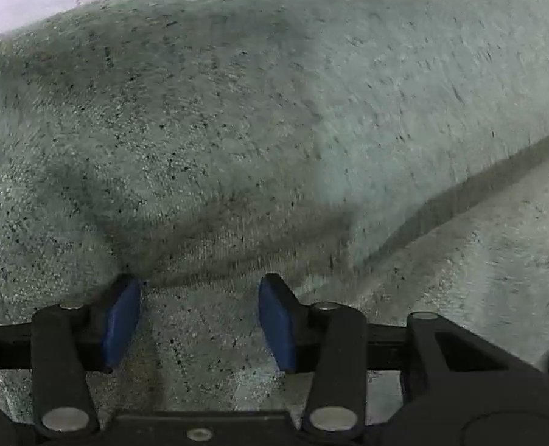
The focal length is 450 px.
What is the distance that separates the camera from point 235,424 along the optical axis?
0.065 metres

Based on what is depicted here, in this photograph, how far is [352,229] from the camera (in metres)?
0.161

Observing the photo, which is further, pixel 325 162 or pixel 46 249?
pixel 325 162

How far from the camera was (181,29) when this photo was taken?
134 millimetres

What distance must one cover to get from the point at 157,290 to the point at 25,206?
0.158 feet

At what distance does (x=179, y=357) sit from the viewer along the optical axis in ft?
0.461

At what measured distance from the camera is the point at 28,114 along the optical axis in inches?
4.75

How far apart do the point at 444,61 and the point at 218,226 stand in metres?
0.122

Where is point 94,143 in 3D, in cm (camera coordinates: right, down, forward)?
(-5.4, -2.4, 12.8)

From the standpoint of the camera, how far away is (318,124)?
0.155 meters

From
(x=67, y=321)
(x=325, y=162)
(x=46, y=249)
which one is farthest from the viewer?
(x=325, y=162)

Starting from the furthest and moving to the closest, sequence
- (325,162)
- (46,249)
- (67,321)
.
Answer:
(325,162) → (46,249) → (67,321)

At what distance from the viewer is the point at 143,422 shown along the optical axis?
63 millimetres

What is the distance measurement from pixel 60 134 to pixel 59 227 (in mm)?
28

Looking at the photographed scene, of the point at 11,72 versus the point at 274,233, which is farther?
the point at 274,233

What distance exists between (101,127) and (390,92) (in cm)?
10.7

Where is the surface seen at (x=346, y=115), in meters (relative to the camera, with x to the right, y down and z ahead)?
(0.026, -0.038, 0.160)

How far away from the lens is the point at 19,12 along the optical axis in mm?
138

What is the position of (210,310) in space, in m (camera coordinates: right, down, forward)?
(-0.020, 0.028, 0.144)

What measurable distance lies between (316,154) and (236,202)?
0.033 metres

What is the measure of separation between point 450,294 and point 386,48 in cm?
9.6

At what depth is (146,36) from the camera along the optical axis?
0.428 feet

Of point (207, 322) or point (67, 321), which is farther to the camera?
point (207, 322)
